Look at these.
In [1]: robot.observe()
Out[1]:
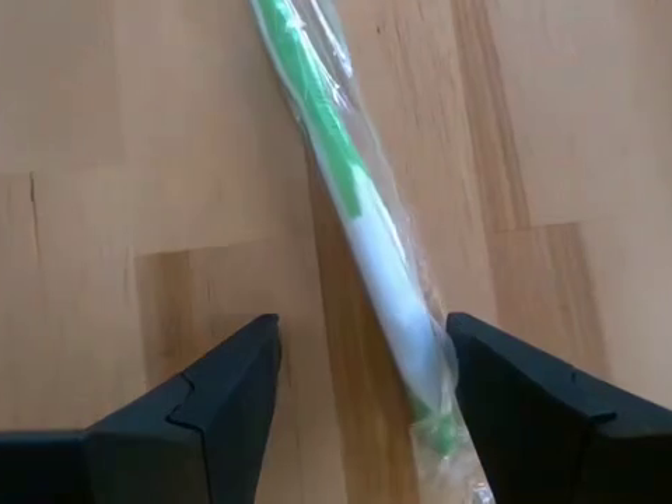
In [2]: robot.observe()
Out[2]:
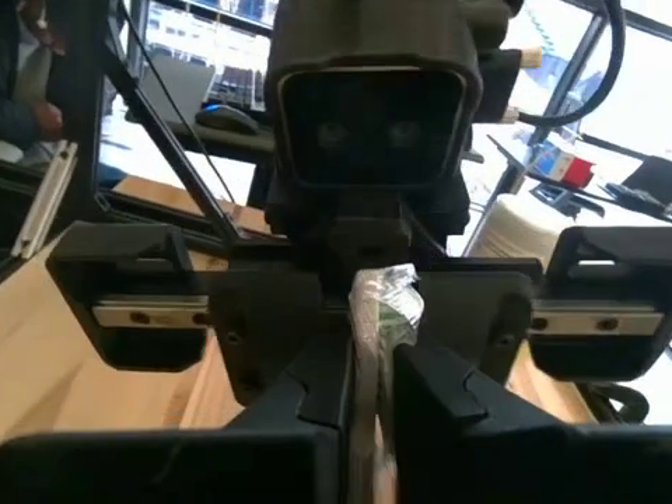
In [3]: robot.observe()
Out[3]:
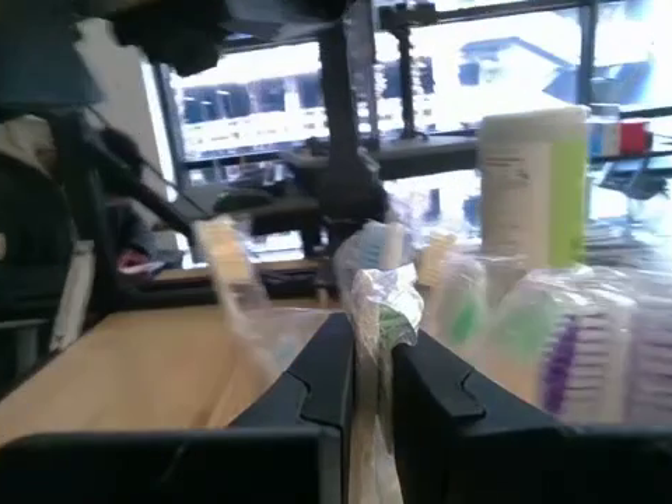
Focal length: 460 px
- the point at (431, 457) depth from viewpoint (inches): 2.6
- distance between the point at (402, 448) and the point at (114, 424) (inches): 14.3
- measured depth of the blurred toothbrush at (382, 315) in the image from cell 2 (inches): 3.7
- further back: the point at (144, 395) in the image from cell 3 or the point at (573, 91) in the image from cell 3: point at (573, 91) in the image from cell 3
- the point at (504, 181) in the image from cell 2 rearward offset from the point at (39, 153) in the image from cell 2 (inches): 55.0
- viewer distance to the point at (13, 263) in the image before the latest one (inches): 19.5
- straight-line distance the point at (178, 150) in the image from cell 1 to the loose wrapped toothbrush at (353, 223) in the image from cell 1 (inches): 1.5
